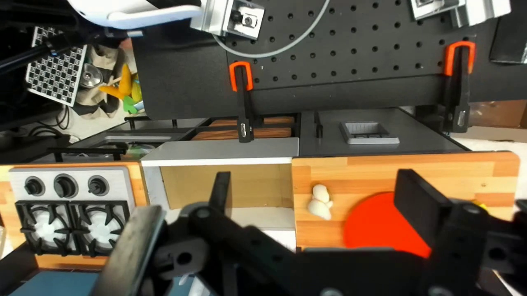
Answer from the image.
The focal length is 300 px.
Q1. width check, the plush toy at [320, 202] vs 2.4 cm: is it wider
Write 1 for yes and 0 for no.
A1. 1

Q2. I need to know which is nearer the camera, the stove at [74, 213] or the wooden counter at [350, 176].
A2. The wooden counter

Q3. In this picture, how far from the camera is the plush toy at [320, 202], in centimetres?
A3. 59.8 cm

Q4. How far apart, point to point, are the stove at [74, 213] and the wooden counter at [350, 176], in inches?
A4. 24.3 in

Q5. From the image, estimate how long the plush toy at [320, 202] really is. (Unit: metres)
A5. 0.064 m

